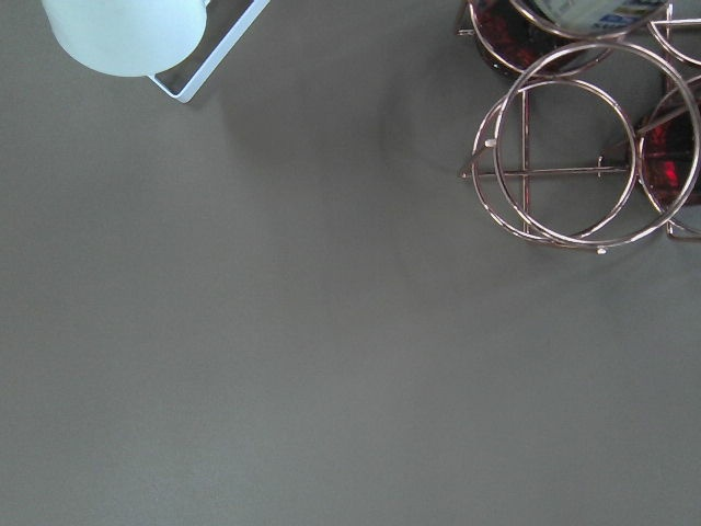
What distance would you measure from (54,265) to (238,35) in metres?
0.208

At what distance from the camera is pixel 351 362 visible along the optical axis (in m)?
0.353

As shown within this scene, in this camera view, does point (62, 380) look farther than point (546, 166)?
Yes

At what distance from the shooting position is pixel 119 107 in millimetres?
353

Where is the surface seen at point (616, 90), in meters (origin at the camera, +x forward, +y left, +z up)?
(0.325, -0.169, 0.112)

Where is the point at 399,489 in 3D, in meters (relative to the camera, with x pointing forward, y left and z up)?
(0.356, -0.034, -0.156)

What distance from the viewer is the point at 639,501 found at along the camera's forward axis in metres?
0.343

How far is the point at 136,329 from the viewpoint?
0.364 meters

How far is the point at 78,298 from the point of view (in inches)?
14.39

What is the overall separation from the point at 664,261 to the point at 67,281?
16.09 inches

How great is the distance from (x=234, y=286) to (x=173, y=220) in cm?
6.3

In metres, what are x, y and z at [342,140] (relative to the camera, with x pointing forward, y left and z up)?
(0.342, 0.006, 0.084)

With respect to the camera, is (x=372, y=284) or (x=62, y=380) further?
(x=62, y=380)

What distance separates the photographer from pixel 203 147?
0.350 meters

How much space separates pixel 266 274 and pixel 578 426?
0.235m

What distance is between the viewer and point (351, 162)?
0.342 m

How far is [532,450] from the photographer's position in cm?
34.6

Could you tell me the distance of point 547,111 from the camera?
330mm

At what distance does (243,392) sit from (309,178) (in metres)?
0.158

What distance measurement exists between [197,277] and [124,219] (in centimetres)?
6.6
